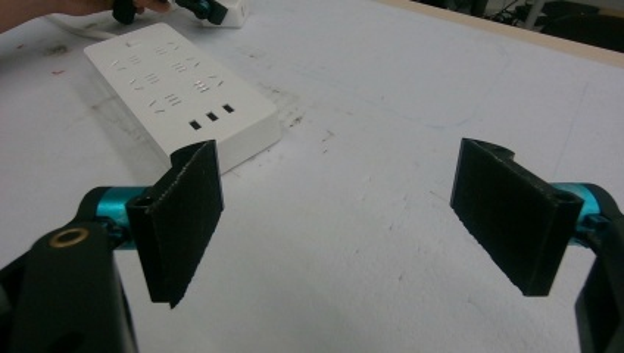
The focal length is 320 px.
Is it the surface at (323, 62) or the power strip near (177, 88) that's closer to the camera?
power strip near (177, 88)
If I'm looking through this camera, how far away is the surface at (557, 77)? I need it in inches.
12.3
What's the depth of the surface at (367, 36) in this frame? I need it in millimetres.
377
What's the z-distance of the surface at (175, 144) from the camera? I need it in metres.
0.218
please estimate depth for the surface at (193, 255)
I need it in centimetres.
8.9
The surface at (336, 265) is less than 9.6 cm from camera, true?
No
